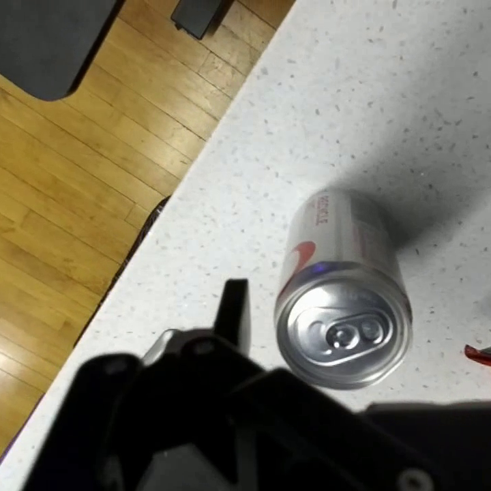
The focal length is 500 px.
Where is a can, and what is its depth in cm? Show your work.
Pixel: (341, 311)
Edge pixels: (279, 289), (404, 289)
Span in the image = 404 - 279 = 125 px
True span ≈ 5.0 cm
Depth = focal length × true span / span in the image = 500 × 5.0 / 125 = 20.0 cm
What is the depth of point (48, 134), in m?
1.187
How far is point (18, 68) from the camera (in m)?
0.342
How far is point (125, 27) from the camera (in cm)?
108.2
